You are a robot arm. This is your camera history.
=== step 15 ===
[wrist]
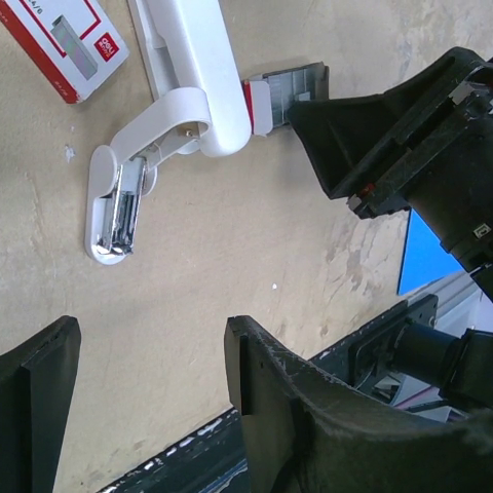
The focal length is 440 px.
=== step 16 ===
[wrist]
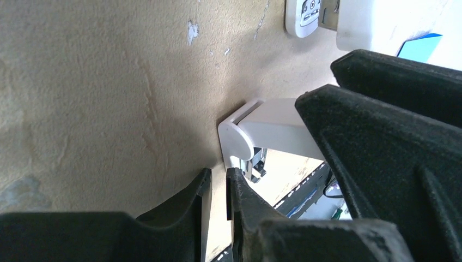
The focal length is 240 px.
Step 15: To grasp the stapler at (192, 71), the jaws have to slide right.
